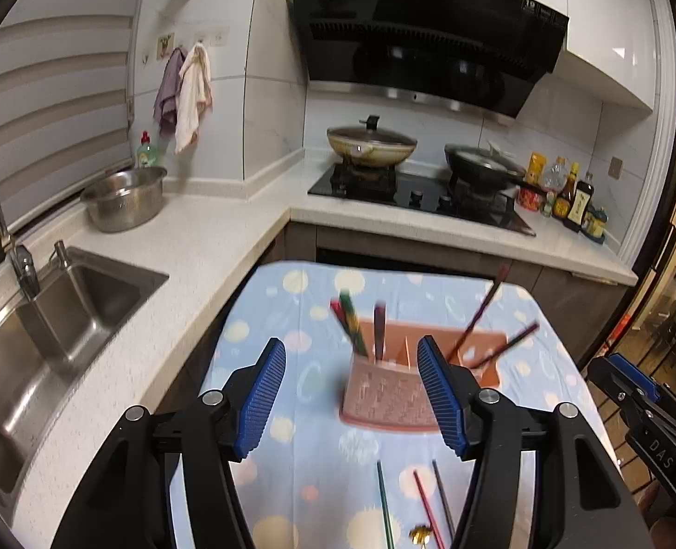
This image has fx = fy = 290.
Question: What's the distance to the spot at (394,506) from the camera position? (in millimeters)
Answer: 249

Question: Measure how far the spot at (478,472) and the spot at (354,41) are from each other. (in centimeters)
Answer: 115.3

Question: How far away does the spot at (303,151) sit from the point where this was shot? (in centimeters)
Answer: 119.6

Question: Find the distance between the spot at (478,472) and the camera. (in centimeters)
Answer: 4.9

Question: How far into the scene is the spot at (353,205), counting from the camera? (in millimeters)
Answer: 795

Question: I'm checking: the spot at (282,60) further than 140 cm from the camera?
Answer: no

